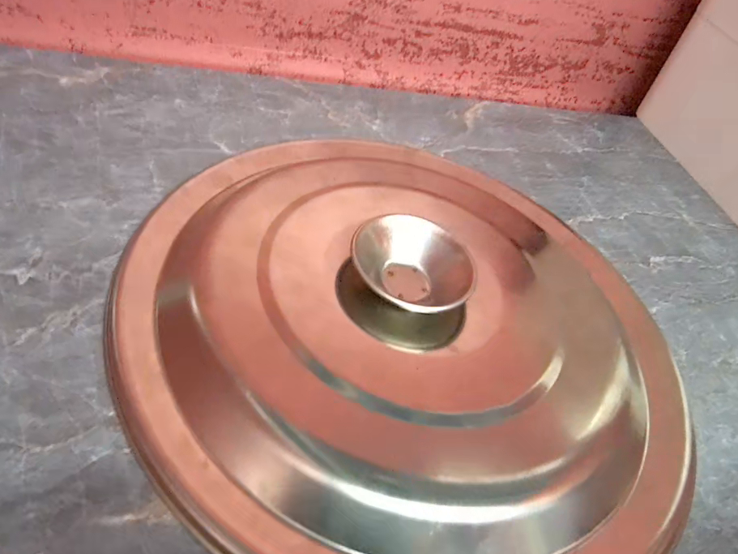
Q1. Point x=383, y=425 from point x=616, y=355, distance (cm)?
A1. Looks like 12.4 centimeters.

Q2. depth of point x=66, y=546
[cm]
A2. Looks like 16.1 centimeters.

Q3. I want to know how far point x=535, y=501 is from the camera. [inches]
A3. It's about 8.0 inches away.

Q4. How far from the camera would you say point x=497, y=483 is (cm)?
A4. Maybe 20.1 centimeters.

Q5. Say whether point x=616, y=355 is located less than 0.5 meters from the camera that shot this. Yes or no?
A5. Yes

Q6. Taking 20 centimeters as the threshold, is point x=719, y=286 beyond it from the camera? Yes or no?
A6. Yes

